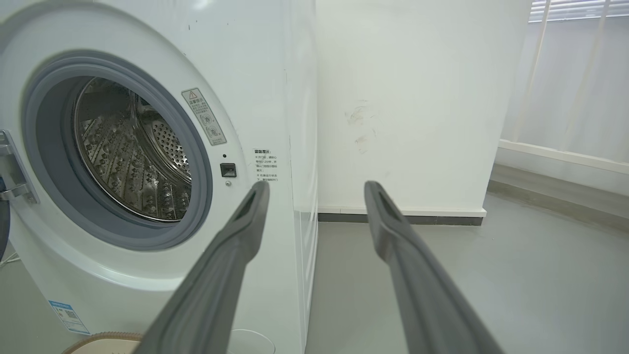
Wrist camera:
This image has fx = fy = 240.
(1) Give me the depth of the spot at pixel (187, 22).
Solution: roughly 27.7 cm
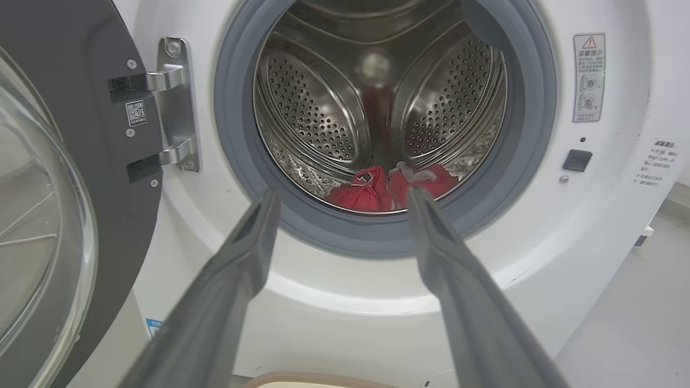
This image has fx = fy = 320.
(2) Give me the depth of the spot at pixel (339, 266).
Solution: roughly 43.3 cm
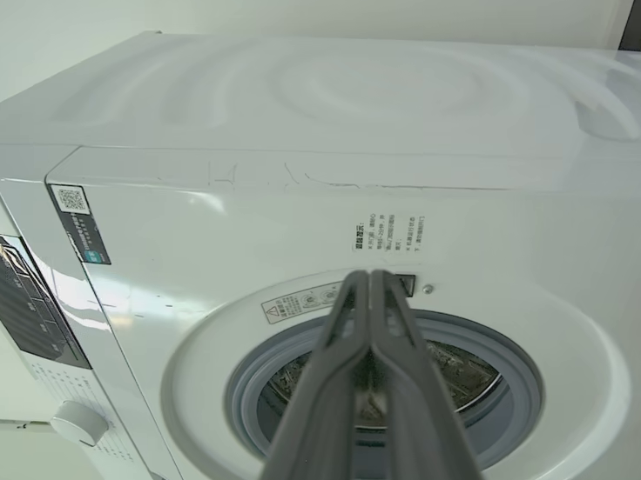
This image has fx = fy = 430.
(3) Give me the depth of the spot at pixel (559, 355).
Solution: roughly 38.8 cm
